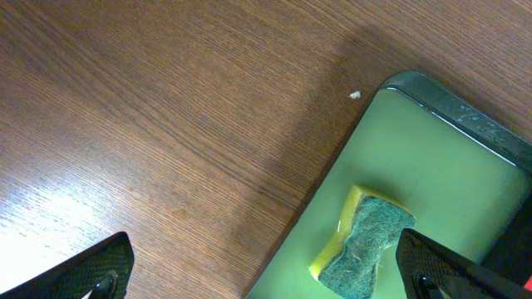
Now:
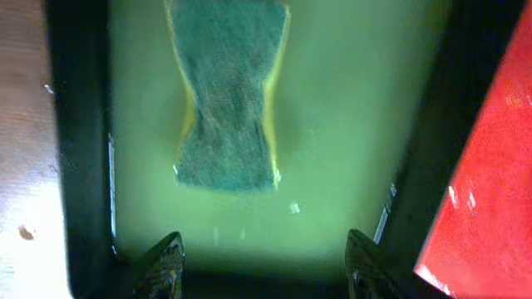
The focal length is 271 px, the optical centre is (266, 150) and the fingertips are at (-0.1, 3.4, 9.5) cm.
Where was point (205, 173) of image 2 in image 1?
[337, 283]
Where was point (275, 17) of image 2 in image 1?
[410, 221]
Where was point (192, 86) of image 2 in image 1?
[352, 235]
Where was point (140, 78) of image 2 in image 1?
[315, 211]
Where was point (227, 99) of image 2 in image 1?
[368, 249]
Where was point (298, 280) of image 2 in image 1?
out of view
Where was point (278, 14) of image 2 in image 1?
[412, 220]
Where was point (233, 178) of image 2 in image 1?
[352, 293]
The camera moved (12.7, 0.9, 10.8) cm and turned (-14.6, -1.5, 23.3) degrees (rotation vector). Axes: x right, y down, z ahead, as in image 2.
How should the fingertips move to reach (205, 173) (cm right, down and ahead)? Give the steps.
Same point in image 1: (337, 283)
Lens distortion: small
Without the rotation = (337, 283) rotated by (14.6, 1.5, -23.3) degrees = (370, 171)
Shift in x = 370 - 205 = 165 px
Pixels from centre = 370 - 266 = 104 px
Depth = (focal length · move right - pixels from centre · move ahead) / shift = (271 · 12.7 - 104 · 10.8) / 165 = (3441.7 - 1123.2) / 165 = 2318.5 / 165 = 14.1 cm
Right of the camera = (x - centre x) · depth / focal length = (205 - 266) · 14.1 / 271 = -3.2 cm
Down from the camera = (y - centre y) · depth / focal length = (173 - 150) · 14.1 / 271 = 1.2 cm
Offset = (right, down, depth) - fingertips = (-3.2, 1.2, 14.1) - (-0.1, 3.4, 9.5) = (-3.1, -2.2, 4.6) cm
If I closed now, would that point be between the fingertips? no
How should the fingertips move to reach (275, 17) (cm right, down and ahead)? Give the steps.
Same point in image 1: (410, 221)
Lens distortion: small
Without the rotation = (410, 221) rotated by (14.6, 1.5, -23.3) degrees = (421, 89)
Shift in x = 421 - 275 = 146 px
Pixels from centre = 421 - 266 = 155 px
Depth = (focal length · move right - pixels from centre · move ahead) / shift = (271 · 12.7 - 155 · 10.8) / 146 = (3441.7 - 1674) / 146 = 1767.7 / 146 = 12.1 cm
Right of the camera = (x - centre x) · depth / focal length = (275 - 266) · 12.1 / 271 = 0.4 cm
Down from the camera = (y - centre y) · depth / focal length = (17 - 150) · 12.1 / 271 = -5.9 cm
Offset = (right, down, depth) - fingertips = (0.4, -5.9, 12.1) - (-0.1, 3.4, 9.5) = (0.5, -9.3, 2.6) cm
If I closed now, would that point be between the fingertips? no
